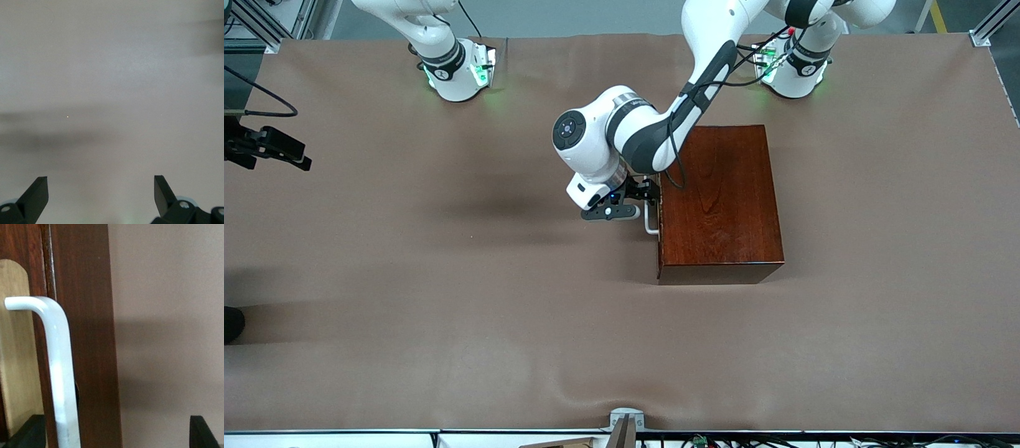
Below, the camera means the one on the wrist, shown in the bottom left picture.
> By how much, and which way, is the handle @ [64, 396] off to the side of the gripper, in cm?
2.6 cm to the left
